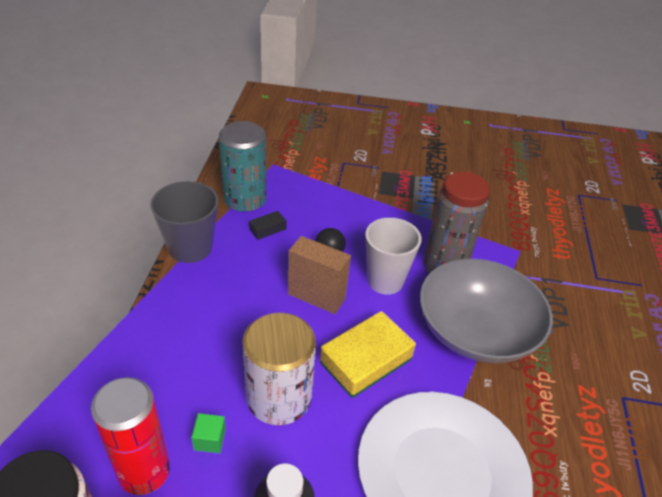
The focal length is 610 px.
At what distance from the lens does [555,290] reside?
845 mm

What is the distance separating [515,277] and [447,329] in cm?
11.4

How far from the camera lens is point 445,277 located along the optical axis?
2.641 ft

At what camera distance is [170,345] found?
2.409 ft

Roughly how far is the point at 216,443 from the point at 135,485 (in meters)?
0.09

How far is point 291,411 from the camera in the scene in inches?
25.59

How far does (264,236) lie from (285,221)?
0.121 ft

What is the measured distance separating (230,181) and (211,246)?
0.10 meters

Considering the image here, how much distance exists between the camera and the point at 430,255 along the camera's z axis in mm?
827

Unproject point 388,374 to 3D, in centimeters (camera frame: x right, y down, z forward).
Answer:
(6.8, 14.8, 72.3)

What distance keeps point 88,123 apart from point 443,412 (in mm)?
2177

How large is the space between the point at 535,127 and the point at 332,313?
0.60 meters

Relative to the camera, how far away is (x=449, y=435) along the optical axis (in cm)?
67.0

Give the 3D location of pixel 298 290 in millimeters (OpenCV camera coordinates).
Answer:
(-41, 54, 789)

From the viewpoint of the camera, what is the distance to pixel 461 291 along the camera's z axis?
81.3cm

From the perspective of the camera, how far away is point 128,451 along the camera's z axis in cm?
53.6

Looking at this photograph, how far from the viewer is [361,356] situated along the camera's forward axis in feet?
2.30

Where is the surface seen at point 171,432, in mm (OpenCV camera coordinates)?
(-172, 198, 653)
